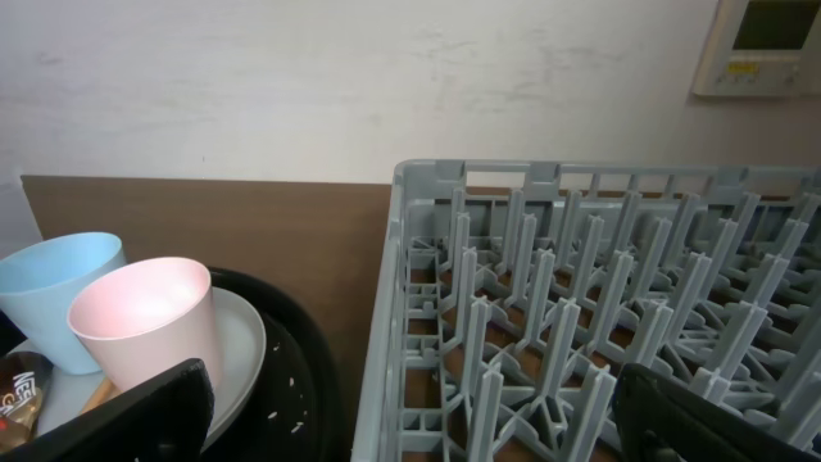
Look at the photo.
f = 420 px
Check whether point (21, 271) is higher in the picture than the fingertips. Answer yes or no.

Yes.

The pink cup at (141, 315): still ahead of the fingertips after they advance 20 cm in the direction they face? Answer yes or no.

No.

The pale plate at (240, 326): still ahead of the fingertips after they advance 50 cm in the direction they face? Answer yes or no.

No.

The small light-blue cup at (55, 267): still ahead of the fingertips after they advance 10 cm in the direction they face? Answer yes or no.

Yes.

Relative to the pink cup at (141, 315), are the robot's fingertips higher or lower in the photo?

In the photo, the robot's fingertips appear lower than the pink cup at (141, 315).

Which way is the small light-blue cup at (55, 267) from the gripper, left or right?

Confirmed: left.

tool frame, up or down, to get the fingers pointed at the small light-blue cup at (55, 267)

Shift down.

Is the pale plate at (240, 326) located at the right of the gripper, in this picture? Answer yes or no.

No.

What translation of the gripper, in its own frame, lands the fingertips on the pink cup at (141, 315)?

The hand-frame displacement from the fingertips to the pink cup at (141, 315) is 182 mm to the left, 99 mm down and 159 mm forward.

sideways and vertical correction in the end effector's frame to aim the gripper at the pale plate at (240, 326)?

You'd move 137 mm to the left and 141 mm down.

